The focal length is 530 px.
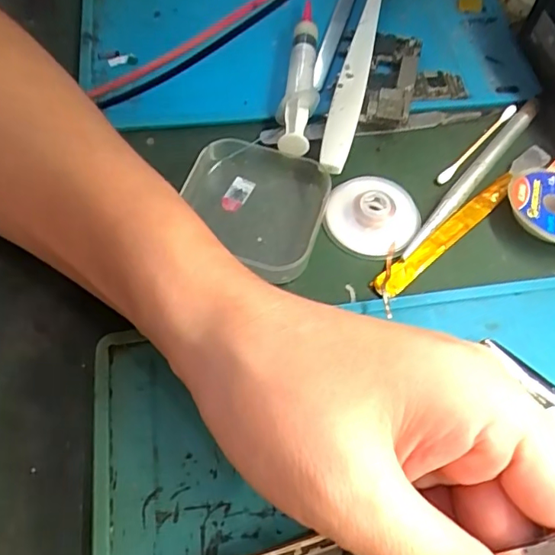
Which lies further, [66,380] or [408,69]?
[408,69]

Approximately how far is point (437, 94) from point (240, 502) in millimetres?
221

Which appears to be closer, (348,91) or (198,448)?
(198,448)

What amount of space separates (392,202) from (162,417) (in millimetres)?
134

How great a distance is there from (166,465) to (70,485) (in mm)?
33

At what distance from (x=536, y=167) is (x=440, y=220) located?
0.193 ft

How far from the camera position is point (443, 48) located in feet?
0.969

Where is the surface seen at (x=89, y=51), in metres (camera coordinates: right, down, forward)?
(-0.108, -0.130, 0.307)

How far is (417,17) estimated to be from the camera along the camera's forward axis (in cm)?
30.6

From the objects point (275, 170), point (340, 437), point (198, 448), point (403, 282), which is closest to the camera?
point (340, 437)

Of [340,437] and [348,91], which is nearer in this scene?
[340,437]

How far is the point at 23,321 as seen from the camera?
0.215 metres

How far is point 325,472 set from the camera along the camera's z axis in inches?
4.78

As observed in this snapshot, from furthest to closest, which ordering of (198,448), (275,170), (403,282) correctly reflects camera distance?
(275,170) → (403,282) → (198,448)

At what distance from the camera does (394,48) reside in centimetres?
28.9

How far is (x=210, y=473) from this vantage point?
18.6 cm

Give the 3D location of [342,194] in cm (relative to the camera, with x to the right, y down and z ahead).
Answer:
(3.0, -3.9, 24.6)

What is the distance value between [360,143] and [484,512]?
17.4 cm

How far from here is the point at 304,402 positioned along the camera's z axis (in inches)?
5.08

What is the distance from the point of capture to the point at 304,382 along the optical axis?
13.1 cm

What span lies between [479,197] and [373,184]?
5.3cm

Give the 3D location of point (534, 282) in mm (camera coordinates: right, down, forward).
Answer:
(112, 2, 228)

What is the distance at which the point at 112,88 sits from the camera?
0.257 meters
